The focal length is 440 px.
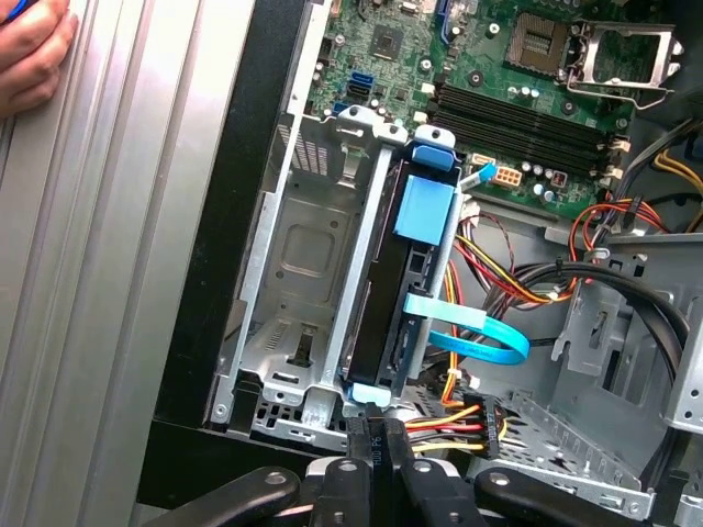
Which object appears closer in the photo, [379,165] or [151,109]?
[379,165]

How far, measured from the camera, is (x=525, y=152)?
0.32m

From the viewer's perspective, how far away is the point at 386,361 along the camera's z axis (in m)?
0.19

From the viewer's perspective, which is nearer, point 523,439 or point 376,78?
point 523,439

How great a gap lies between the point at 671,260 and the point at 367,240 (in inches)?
7.80

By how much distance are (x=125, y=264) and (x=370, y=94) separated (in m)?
0.23

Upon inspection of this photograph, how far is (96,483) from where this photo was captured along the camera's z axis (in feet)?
1.12

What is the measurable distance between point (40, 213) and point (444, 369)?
1.048 ft

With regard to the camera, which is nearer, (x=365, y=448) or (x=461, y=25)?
(x=365, y=448)

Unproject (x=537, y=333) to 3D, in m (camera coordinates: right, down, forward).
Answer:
(0.150, 0.052, 0.348)

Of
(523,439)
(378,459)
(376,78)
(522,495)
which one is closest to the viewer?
(522,495)

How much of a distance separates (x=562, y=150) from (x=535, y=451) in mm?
215

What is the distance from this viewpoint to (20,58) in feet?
0.95

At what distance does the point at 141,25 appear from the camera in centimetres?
32.6

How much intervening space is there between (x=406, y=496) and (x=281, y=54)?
6.03 inches

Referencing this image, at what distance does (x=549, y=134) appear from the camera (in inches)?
12.64

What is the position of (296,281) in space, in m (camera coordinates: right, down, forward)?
(-0.043, 0.010, 0.337)

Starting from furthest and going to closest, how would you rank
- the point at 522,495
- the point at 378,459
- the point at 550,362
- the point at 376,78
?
the point at 550,362
the point at 376,78
the point at 378,459
the point at 522,495

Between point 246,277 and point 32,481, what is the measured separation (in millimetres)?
313

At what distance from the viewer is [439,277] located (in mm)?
197

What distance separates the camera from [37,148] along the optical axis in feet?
1.07

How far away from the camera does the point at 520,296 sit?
274 mm

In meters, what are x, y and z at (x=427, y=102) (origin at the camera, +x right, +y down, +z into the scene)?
(0.053, -0.116, 0.302)
